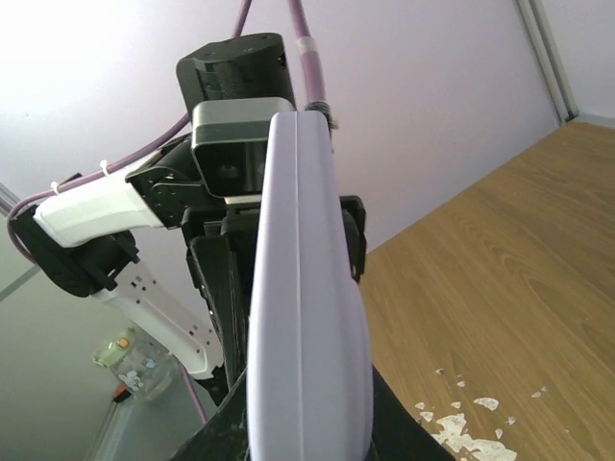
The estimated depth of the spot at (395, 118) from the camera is 75.5 centimeters.
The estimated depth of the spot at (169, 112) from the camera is 70.7 centimeters.
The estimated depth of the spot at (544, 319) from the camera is 46.0 centimeters.
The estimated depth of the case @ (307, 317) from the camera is 6.0 centimeters.
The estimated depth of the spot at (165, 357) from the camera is 88.9 centimeters.
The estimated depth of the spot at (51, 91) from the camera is 67.1 centimeters.
